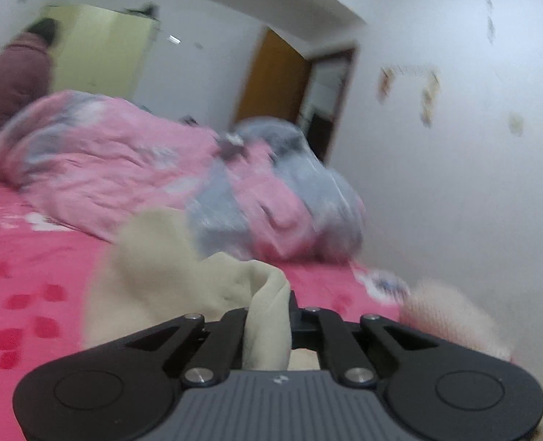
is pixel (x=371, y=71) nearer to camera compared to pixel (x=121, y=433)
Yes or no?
no
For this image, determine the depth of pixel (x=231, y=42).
223 centimetres
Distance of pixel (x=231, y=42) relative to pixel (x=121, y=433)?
287 centimetres
